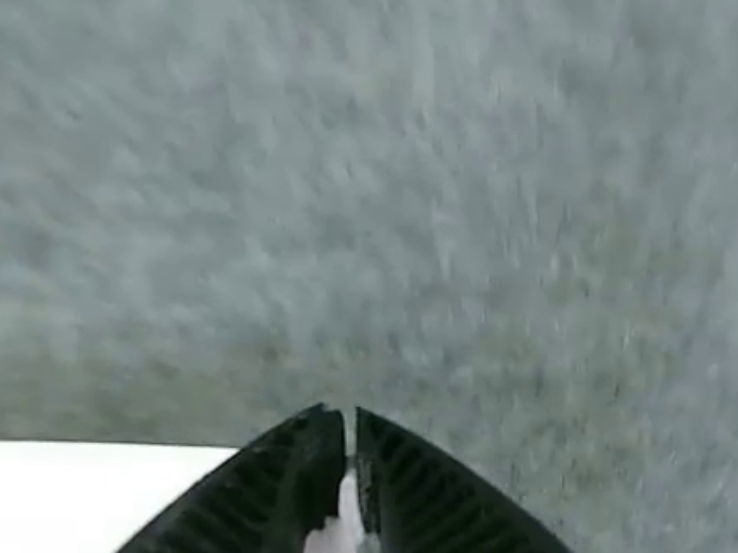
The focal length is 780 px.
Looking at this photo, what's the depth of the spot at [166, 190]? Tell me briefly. About 19.1 cm from the camera.
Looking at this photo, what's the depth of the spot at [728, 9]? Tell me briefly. About 23.0 cm from the camera.
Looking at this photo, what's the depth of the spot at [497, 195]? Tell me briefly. About 20.8 cm from the camera.
